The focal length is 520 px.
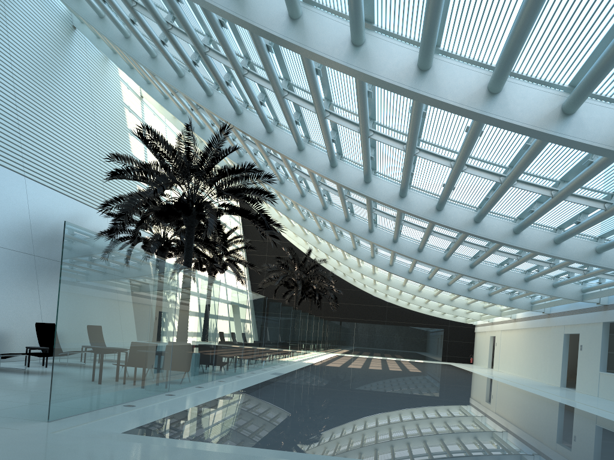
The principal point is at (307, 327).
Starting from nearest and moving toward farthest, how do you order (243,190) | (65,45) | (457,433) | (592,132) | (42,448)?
(42,448) → (592,132) → (457,433) → (243,190) → (65,45)

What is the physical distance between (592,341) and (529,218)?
10.0 meters

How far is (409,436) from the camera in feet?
26.5

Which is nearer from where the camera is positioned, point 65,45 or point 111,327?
point 111,327

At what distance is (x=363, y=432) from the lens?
807 cm

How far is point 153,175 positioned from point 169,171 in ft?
1.70

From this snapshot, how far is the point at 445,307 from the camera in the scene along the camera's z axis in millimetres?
36472

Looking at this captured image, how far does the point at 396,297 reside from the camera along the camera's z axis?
36933 millimetres

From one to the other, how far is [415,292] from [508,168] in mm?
21156

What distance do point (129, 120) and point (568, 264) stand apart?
2068 centimetres

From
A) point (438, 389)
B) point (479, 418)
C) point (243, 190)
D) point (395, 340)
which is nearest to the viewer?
point (479, 418)

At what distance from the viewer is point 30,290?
15.9 meters

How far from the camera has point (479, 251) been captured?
17.4m

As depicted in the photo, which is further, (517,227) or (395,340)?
(395,340)

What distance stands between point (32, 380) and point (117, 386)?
352 centimetres

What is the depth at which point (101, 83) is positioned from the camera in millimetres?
22630

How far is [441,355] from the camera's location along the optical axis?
41.6 meters

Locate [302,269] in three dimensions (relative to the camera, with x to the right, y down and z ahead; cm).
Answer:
(-29, -368, 3317)

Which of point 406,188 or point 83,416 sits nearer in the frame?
point 83,416

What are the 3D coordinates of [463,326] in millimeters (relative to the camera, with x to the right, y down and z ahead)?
(12802, -85, 42683)

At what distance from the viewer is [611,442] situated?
899cm

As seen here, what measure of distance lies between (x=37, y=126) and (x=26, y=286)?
579cm

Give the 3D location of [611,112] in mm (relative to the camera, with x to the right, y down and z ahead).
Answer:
(3803, -2688, 6533)
